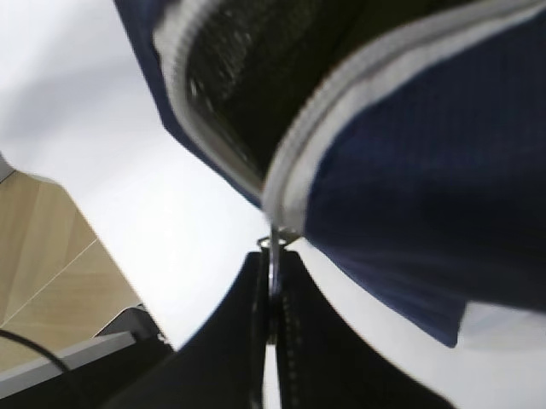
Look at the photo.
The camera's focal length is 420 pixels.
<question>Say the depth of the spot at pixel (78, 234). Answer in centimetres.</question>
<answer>108.2</answer>
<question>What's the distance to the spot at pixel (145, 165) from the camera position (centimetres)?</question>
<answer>28.7</answer>
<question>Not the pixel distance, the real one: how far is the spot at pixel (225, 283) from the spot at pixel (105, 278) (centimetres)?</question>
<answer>83.8</answer>
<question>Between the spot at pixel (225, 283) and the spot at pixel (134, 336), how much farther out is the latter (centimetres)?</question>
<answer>46.7</answer>
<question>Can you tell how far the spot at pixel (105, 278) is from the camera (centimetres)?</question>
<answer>98.4</answer>
